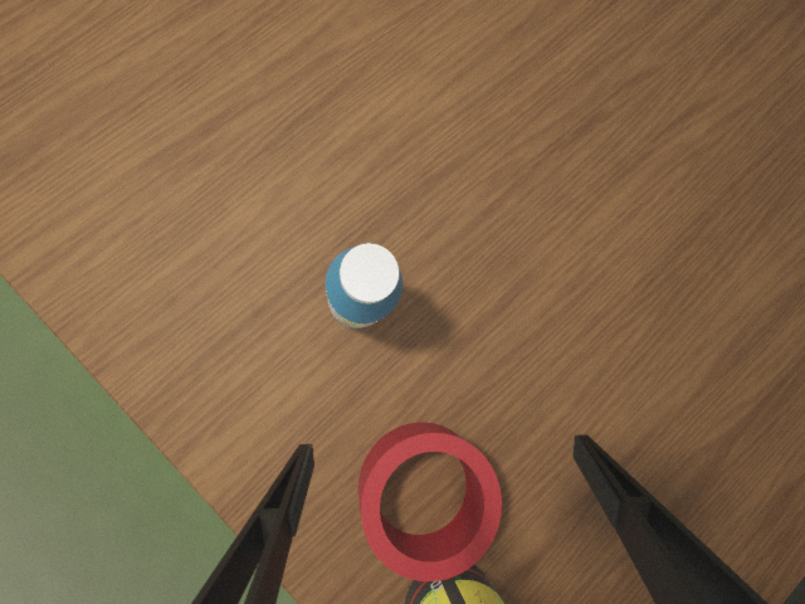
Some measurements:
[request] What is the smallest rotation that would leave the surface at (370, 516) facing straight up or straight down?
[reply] Approximately 0 degrees.
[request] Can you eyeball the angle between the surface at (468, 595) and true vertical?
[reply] Approximately 0 degrees.
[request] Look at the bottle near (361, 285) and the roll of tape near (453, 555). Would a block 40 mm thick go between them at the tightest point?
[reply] Yes.
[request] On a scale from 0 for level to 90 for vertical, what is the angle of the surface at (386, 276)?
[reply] Approximately 0 degrees.
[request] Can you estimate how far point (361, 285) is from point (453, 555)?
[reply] Approximately 218 mm.
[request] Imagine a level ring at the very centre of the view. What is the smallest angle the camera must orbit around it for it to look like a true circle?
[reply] Approximately 10 degrees.
